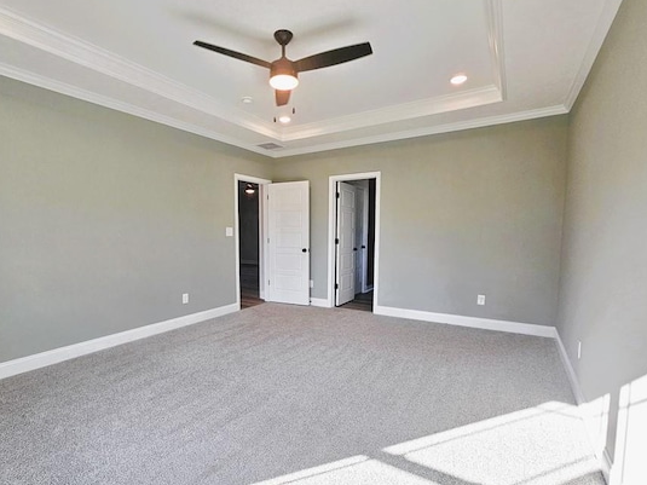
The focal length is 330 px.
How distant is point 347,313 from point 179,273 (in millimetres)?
2487

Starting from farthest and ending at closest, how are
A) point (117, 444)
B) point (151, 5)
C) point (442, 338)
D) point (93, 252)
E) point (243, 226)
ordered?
point (243, 226) > point (442, 338) > point (93, 252) > point (151, 5) > point (117, 444)

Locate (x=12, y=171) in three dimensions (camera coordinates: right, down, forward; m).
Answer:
(-2.69, -0.61, 2.74)

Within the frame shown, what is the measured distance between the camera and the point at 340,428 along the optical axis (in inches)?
83.3

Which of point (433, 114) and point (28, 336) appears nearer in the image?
point (28, 336)

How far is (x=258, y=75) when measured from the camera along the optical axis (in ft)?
10.9

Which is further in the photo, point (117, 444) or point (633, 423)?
point (117, 444)

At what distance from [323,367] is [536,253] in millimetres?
2906

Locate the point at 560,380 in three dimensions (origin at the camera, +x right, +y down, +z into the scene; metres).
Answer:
(1.99, 1.18, 2.91)

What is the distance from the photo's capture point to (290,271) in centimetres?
569

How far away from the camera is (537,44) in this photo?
2.58 metres

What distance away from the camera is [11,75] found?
274 cm

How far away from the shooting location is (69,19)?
2380 millimetres

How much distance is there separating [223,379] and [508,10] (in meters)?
3.33

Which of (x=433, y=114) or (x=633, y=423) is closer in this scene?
(x=633, y=423)

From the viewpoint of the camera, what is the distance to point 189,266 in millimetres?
4376

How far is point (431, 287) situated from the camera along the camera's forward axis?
4.71 metres

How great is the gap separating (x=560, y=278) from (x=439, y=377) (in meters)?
2.07

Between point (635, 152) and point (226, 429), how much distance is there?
2702mm

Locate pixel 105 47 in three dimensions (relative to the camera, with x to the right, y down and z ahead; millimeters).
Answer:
(-1823, -1614, 2745)

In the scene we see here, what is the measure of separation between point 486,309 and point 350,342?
1.92 m

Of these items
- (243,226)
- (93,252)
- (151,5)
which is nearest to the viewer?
(151,5)

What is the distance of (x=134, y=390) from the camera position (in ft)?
8.30
